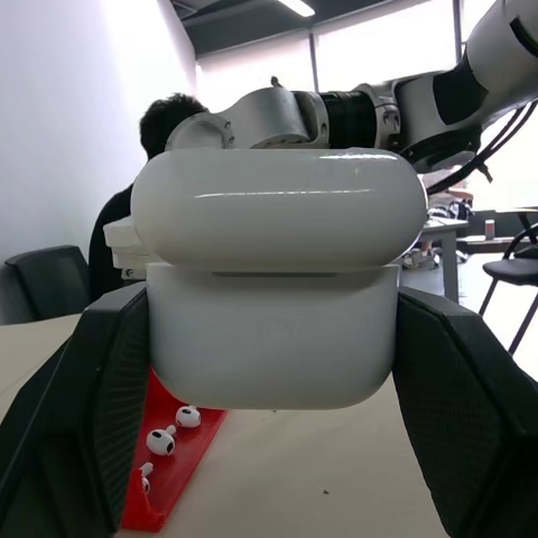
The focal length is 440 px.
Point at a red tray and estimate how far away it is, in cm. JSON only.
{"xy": [147, 510], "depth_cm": 23.6}
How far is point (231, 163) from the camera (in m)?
0.08
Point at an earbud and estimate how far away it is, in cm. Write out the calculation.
Position in the image: (160, 442)
Edges: (146, 441), (174, 441)
Size in the image = 174 - 146 = 28 px
Actual size ≈ 1.9 cm
Distance from the camera = focal length · actual size / size in the image = 440 · 1.9 / 28 = 29.9 cm
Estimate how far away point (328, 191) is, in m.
0.08
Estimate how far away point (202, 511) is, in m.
0.26
